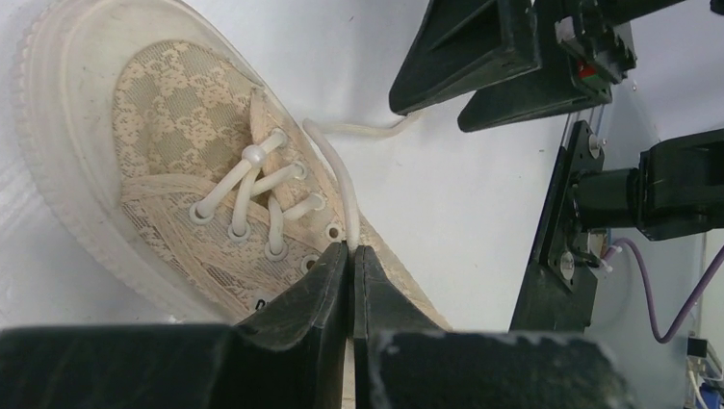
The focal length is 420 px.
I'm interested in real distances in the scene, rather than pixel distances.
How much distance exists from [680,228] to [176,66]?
16.40 inches

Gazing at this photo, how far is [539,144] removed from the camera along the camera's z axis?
0.42 m

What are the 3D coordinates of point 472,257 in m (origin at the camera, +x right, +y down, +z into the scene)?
(0.090, 0.043, 0.340)

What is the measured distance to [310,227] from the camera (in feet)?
0.58

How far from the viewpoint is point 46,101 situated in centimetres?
13.9

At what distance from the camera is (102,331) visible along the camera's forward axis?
34mm

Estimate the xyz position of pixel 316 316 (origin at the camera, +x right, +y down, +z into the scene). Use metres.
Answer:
(-0.009, 0.022, 0.084)

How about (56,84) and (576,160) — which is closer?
(56,84)

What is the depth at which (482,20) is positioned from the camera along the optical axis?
0.17 meters

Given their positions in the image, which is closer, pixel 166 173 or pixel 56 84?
pixel 56 84

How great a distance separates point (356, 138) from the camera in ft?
0.89

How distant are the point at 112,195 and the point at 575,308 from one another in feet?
1.47

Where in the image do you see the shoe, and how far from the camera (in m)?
(171, 128), 0.168 m

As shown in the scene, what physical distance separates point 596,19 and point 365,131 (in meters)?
0.15

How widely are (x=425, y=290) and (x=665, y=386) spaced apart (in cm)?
55.7

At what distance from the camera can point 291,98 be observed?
0.24 m

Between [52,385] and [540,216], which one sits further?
[540,216]

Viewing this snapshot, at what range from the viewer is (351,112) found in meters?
0.27
